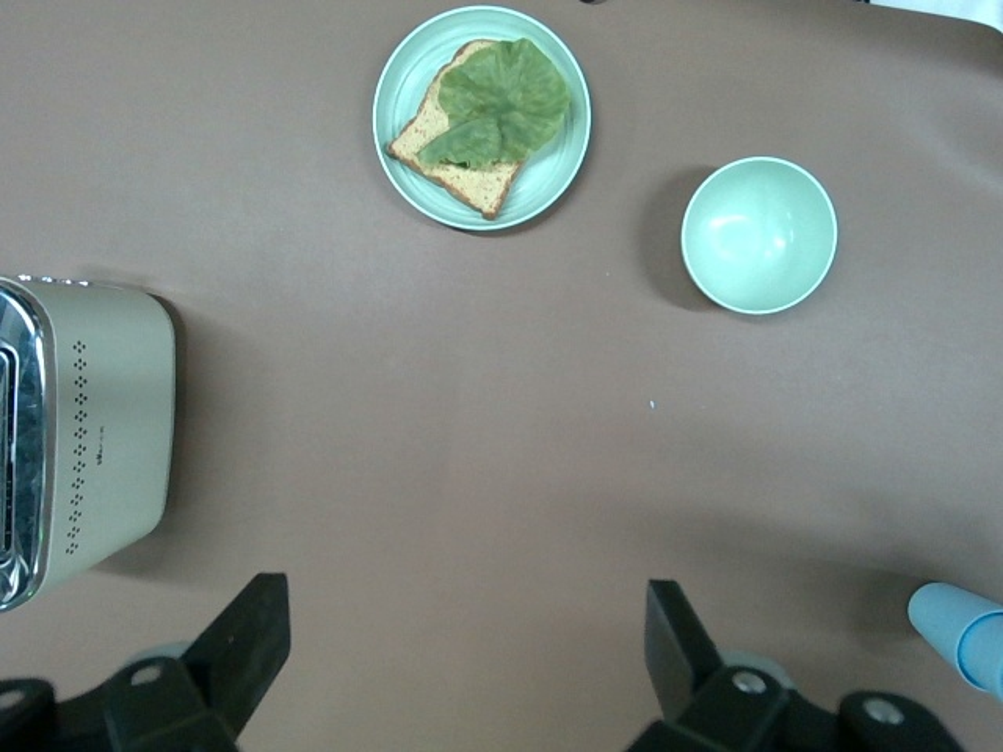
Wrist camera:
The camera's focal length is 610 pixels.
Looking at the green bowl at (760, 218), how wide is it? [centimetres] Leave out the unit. 13.1
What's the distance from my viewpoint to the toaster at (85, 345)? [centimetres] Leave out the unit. 46.6
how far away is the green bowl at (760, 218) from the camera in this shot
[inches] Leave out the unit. 22.1
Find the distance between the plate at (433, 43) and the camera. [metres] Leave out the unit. 0.558
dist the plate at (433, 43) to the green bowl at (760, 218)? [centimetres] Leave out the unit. 34.4
